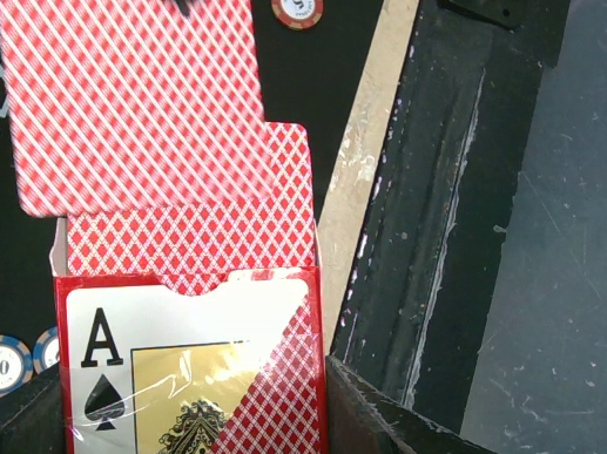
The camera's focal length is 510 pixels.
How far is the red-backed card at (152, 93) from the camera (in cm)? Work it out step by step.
True size: about 6.1 cm
Edges: (10, 108), (259, 83)
Size in the image = sqrt((259 - 10)^2 + (108 - 83)^2) = 250 px
Distance from the camera = focal length * true size / size in the image = 510 * 6.1 / 250 = 12.4 cm
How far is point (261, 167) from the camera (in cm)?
12.9
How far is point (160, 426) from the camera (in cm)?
11.6
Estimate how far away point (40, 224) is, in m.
0.326
